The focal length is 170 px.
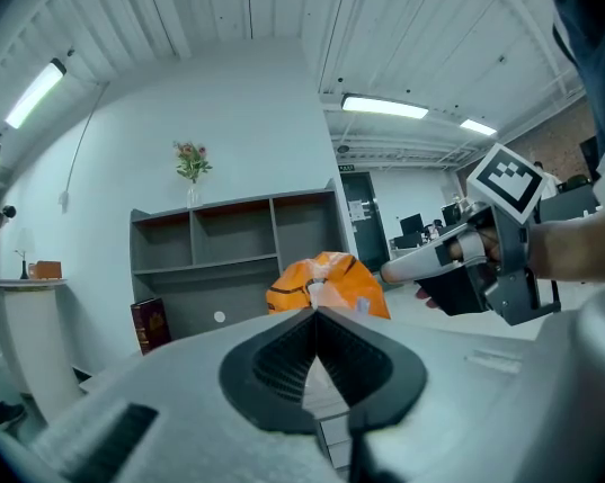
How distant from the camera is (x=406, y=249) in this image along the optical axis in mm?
3182

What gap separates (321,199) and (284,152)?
0.324 meters

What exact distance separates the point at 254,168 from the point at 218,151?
0.741ft

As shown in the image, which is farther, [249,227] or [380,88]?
[380,88]

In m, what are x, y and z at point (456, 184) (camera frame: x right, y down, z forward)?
(5.058, -1.781, 4.182)

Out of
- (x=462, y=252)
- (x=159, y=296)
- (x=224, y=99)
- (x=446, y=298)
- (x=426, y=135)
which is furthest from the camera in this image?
(x=426, y=135)

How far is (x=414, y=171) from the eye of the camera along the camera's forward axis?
402.1 centimetres

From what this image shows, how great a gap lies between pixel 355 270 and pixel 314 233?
0.606m

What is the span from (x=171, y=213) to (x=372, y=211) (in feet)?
13.187

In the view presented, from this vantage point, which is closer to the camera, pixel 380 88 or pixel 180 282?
pixel 180 282

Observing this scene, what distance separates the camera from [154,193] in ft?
2.290

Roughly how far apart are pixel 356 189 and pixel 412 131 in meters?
1.810

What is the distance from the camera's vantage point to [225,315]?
2.204 feet

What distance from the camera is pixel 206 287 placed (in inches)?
26.53

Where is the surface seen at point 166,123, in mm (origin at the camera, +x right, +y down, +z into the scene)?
(-846, -700, 734)

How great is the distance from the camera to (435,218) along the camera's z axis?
12.986 ft

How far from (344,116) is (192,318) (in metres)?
2.870

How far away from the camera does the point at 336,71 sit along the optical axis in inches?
54.91

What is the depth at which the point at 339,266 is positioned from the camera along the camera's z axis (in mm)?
146

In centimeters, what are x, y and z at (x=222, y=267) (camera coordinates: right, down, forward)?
(-33.9, 11.4, 68.8)

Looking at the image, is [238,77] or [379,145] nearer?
[238,77]

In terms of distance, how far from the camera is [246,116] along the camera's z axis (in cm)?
78.8

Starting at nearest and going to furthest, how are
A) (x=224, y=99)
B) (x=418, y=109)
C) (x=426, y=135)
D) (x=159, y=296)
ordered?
(x=159, y=296)
(x=224, y=99)
(x=418, y=109)
(x=426, y=135)
